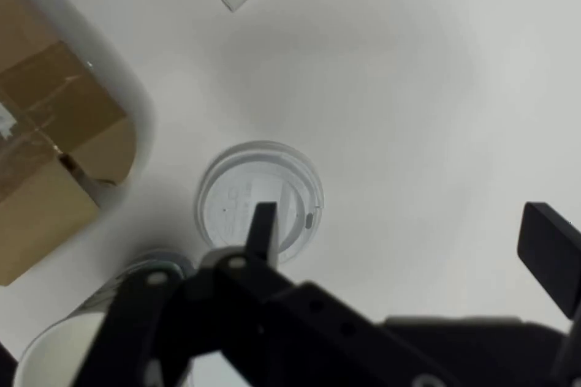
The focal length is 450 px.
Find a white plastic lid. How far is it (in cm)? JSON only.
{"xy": [262, 171], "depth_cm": 31.0}
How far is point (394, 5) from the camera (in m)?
0.290
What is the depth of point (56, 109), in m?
0.240
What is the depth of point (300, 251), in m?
0.328
